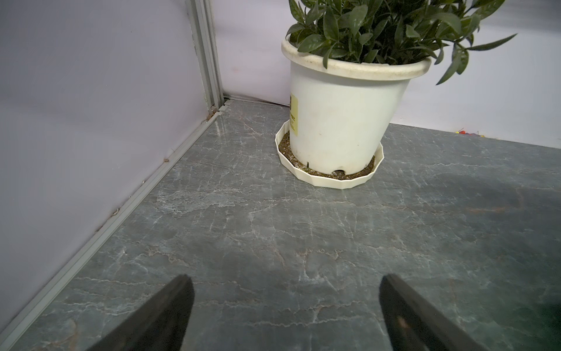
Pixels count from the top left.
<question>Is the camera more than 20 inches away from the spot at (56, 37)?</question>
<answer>nope</answer>
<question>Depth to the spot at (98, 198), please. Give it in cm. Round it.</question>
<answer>~24 centimetres</answer>
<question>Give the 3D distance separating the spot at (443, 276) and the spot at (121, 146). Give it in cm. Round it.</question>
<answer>~40 centimetres</answer>
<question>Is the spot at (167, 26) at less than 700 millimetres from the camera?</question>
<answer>yep</answer>
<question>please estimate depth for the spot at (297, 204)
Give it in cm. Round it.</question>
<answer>~25 centimetres</answer>
